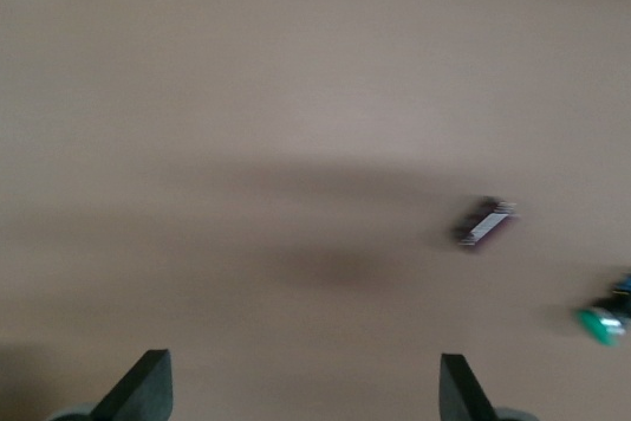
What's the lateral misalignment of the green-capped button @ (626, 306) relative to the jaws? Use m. 0.272 m right.
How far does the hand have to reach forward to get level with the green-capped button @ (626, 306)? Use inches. Approx. 9.3 in.
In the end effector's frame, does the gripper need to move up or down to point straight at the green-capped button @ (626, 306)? Down.
